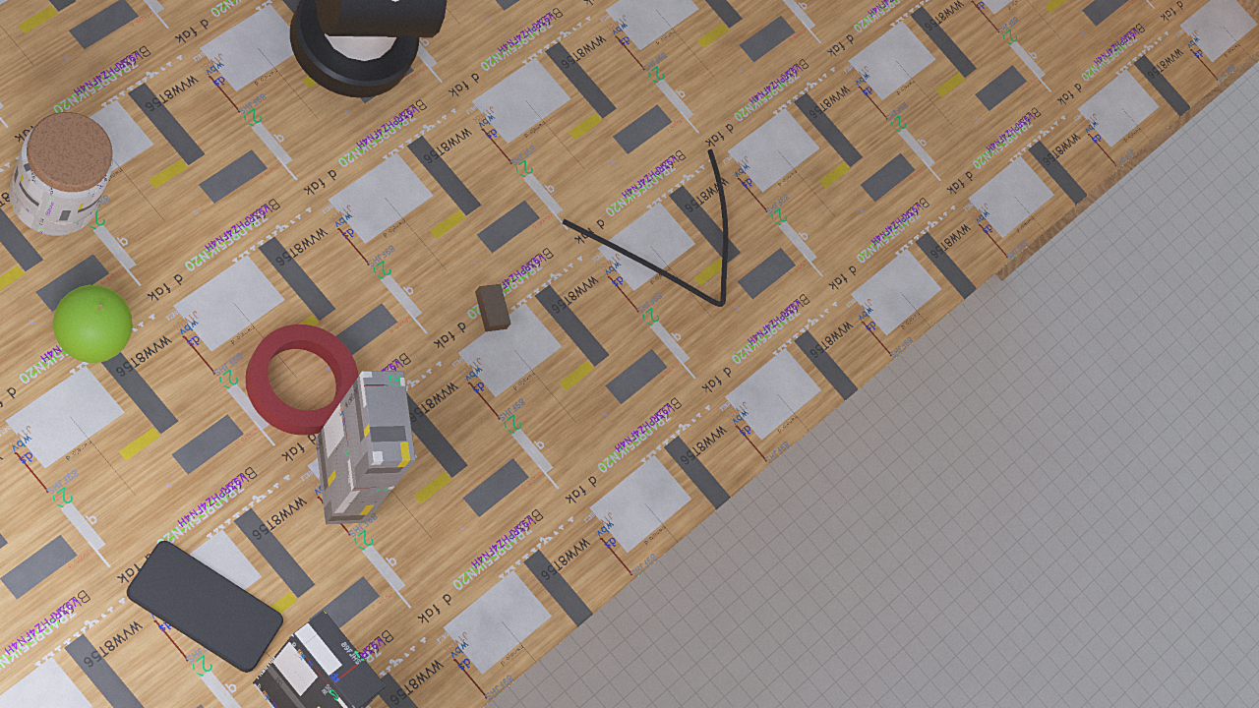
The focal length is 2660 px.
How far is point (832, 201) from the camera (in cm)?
300.8
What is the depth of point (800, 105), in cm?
304.2
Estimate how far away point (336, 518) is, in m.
2.636
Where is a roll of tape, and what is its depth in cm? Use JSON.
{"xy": [310, 343], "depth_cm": 269.8}
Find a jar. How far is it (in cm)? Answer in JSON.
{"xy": [61, 173], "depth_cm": 257.0}
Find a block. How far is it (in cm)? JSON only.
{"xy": [493, 308], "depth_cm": 278.7}
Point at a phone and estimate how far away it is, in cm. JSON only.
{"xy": [205, 606], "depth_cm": 256.6}
